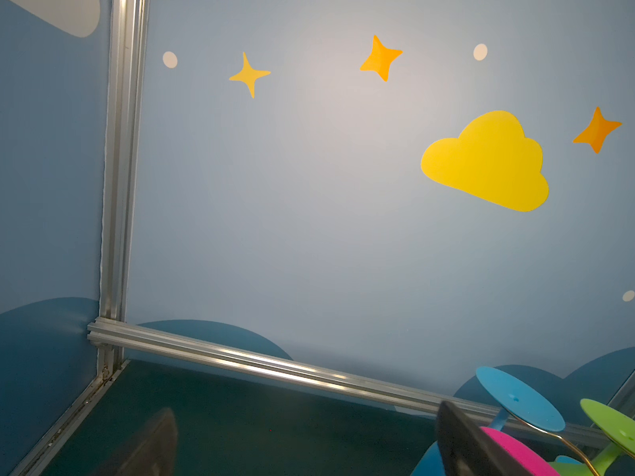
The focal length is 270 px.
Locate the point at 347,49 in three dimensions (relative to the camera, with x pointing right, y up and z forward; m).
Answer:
(0.043, 0.257, 0.426)

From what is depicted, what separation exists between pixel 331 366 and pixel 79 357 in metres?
0.476

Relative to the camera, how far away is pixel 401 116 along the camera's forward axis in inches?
18.07

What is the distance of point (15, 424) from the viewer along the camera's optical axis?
0.319 meters

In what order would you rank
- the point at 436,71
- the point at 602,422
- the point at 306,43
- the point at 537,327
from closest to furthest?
the point at 602,422 < the point at 306,43 < the point at 436,71 < the point at 537,327

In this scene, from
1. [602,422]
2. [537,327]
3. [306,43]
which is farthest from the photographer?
[537,327]

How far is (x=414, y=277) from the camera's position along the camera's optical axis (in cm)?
53.5

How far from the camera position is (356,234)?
1.643 feet

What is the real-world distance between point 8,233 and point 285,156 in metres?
0.366

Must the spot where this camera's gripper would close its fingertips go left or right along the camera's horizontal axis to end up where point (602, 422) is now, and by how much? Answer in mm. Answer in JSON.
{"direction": "right", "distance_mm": 288}

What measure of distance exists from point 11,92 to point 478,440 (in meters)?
0.463

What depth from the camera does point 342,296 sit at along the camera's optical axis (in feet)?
1.740

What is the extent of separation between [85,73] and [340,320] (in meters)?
0.543

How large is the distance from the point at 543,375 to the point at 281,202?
0.712 m

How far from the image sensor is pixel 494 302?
56.8cm

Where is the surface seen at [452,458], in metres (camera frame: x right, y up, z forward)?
(0.040, -0.061, 0.077)

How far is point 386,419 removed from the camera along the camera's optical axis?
22.12 inches

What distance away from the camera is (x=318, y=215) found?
1.591ft

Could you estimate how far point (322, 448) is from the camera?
449mm

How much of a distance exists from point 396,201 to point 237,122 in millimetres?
295

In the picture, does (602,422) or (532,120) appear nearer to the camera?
(602,422)

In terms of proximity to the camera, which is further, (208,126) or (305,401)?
(305,401)

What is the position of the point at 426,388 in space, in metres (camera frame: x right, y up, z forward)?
(0.253, -0.329, 0.611)

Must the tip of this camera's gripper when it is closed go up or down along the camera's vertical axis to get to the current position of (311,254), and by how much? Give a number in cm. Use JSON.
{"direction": "up", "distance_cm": 2.8}

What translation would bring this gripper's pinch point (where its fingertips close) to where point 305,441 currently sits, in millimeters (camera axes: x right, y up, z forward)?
(-16, -283, 364)

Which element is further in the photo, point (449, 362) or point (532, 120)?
point (449, 362)

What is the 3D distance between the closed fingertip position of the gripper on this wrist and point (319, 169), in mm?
411
